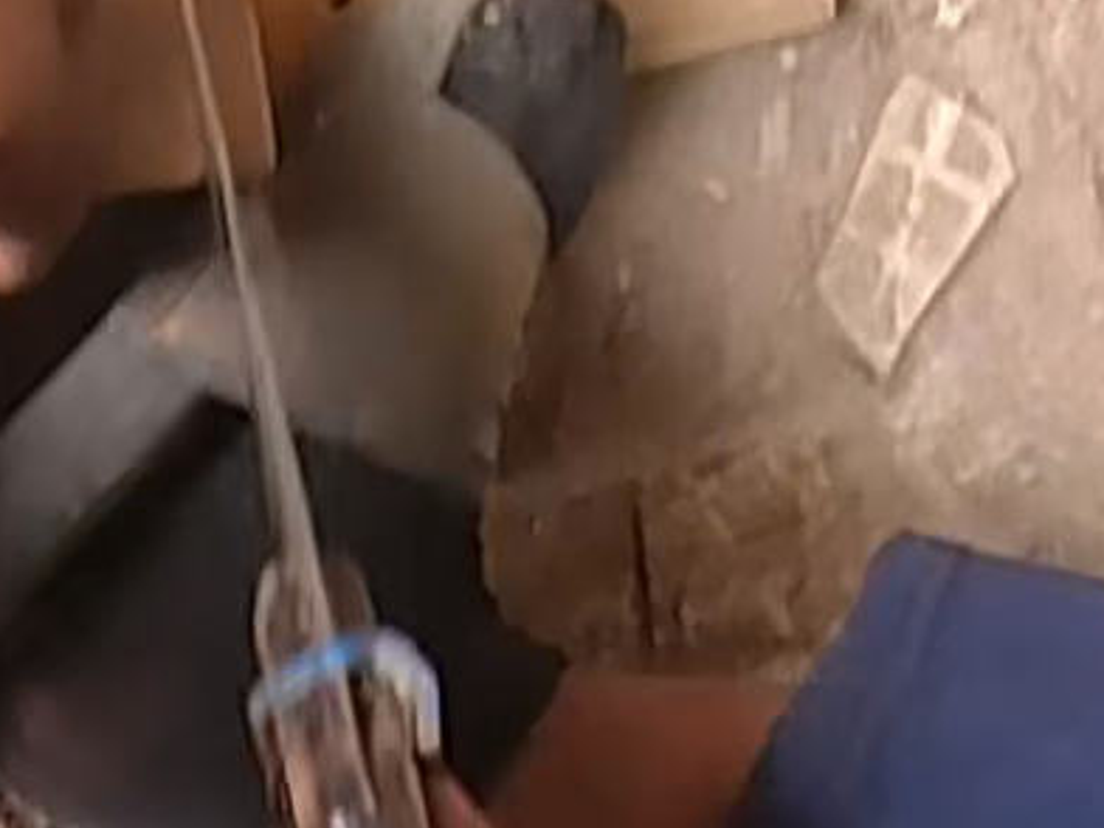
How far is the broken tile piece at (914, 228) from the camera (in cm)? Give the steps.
Edge pixels: (976, 108), (841, 334)
Actual size ≈ 7.6 cm
Apparent size = √((976 - 841)² + (334 - 108)²) = 263 px
Focal length ≈ 2020 px
Distance = focal length × actual size / apparent size = 2020 × 7.6 / 263 = 58.4 cm
